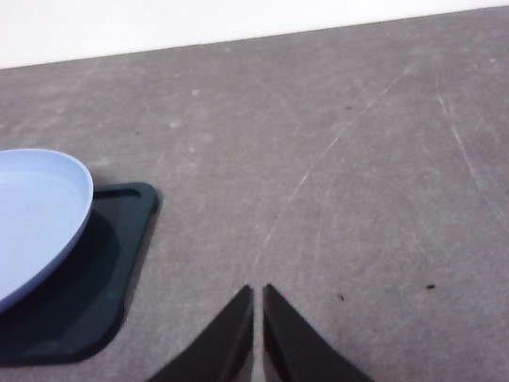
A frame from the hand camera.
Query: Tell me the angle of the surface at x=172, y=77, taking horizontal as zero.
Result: 0 degrees
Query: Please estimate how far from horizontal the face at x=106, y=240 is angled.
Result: 0 degrees
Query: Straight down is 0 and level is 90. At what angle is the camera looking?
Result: 54 degrees
